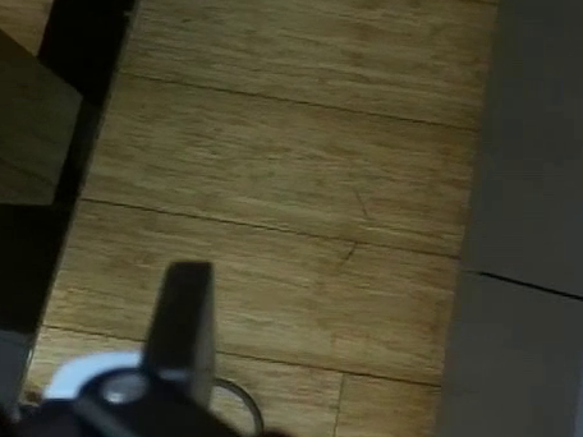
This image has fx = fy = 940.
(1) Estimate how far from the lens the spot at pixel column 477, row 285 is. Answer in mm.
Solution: The spot at pixel column 477, row 285 sits about 833 millimetres away.
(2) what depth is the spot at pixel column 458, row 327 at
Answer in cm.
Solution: I'd estimate 88.0 centimetres.
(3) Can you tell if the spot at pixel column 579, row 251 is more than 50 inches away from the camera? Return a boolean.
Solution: false
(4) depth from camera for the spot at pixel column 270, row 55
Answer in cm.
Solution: Maybe 98.3 centimetres.
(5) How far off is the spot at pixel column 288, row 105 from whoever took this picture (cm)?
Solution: The camera is 98.5 centimetres from the spot at pixel column 288, row 105.
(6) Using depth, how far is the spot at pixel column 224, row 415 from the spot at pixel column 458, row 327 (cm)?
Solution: Somewhere around 27.3 centimetres.
